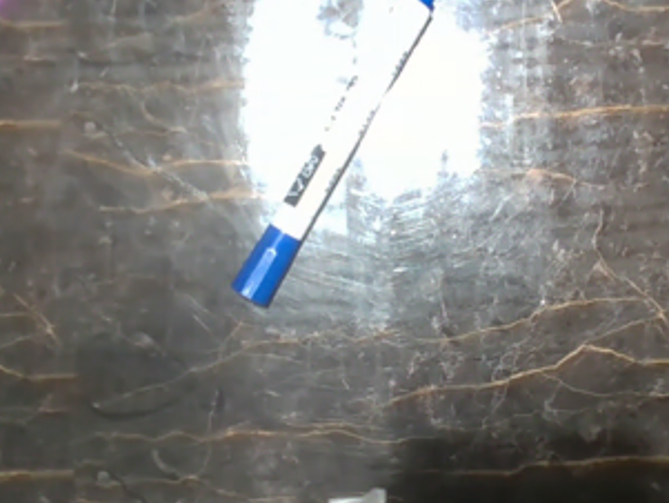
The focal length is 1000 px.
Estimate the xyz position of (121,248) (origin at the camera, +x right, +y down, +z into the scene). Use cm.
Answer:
(-8.8, -0.1, 42.5)

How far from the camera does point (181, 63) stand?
0.423 m

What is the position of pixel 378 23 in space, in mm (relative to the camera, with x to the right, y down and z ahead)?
(18, -94, 417)

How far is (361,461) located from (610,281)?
0.128m

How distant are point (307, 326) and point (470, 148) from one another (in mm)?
100

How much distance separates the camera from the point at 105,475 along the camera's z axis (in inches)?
16.77

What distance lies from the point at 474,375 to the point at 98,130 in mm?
186

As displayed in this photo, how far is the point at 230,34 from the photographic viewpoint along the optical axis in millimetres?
421

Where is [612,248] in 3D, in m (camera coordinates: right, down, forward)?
(0.115, -0.001, 0.410)

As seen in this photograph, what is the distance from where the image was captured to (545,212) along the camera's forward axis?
0.412m

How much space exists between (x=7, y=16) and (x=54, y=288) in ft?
0.371

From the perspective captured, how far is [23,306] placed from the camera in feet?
1.404

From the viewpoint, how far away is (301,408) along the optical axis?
420 millimetres

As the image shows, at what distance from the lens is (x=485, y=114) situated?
0.414 m

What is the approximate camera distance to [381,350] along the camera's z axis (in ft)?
1.369

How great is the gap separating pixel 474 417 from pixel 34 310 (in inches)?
7.41

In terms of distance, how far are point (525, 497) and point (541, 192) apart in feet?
0.417

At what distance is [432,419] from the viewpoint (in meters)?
0.416
